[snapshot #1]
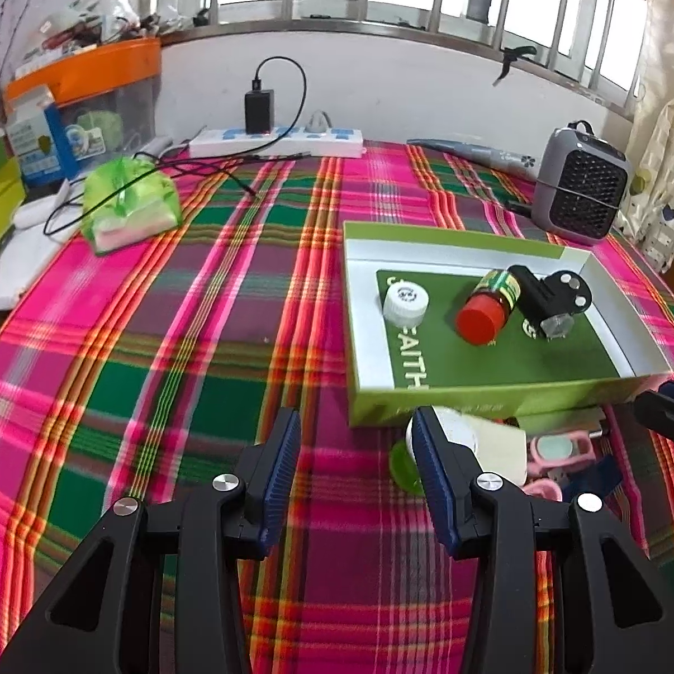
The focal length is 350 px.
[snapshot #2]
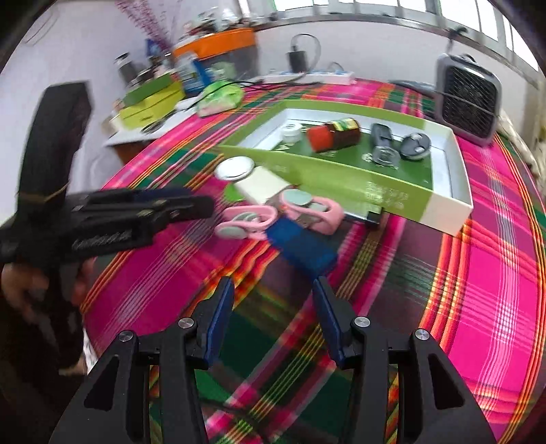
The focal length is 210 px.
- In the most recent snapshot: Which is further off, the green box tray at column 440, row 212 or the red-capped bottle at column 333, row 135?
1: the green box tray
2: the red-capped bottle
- 2: the red-capped bottle
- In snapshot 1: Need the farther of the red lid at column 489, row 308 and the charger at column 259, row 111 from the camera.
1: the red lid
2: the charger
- 2: the charger
